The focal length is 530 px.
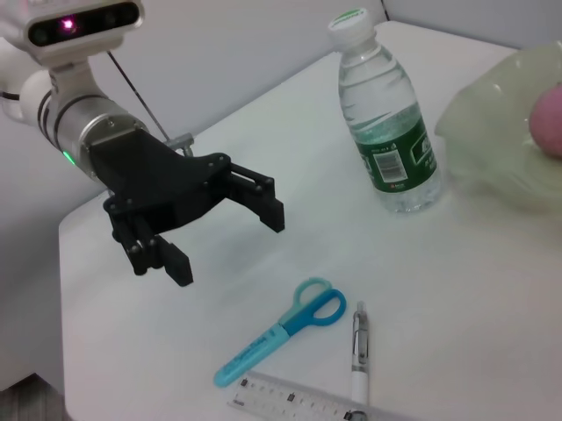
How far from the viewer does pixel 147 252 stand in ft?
1.047

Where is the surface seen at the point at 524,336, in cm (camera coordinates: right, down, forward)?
(15.2, 8.0, 34.4)

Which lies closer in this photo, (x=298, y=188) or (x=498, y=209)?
(x=498, y=209)

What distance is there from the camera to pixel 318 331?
419 millimetres

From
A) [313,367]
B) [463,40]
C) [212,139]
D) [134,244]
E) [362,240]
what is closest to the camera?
[134,244]

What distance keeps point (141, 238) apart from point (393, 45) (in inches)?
22.46

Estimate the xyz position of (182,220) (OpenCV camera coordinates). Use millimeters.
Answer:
(-68, 6, 348)

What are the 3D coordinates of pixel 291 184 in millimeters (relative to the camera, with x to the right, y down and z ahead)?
(5, -31, 601)

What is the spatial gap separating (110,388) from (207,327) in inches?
3.89

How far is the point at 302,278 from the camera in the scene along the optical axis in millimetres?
473

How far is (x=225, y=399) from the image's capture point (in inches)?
16.02

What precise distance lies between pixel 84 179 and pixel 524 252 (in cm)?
62.2

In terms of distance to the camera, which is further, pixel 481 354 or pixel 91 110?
pixel 91 110

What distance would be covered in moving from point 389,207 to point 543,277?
0.150 m

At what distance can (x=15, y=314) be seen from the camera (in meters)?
0.834

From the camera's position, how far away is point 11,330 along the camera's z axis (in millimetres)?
843

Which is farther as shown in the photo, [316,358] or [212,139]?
[212,139]

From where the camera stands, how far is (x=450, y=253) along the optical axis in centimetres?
42.3

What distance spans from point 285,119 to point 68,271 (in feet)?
1.125

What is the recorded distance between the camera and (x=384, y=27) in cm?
83.6

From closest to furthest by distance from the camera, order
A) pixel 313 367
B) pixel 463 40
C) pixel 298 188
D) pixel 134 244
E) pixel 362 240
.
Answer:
1. pixel 134 244
2. pixel 313 367
3. pixel 362 240
4. pixel 298 188
5. pixel 463 40

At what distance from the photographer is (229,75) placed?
815mm

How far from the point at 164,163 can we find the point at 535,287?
0.881ft
